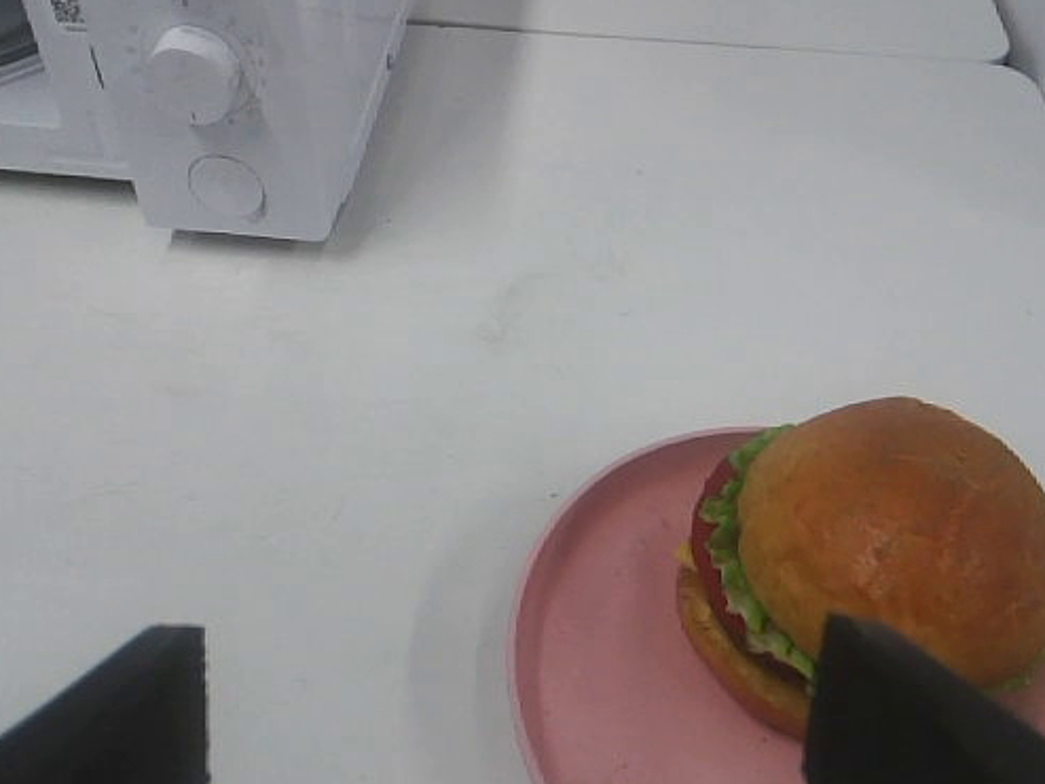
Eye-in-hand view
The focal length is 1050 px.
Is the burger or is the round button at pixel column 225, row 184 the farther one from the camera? round button
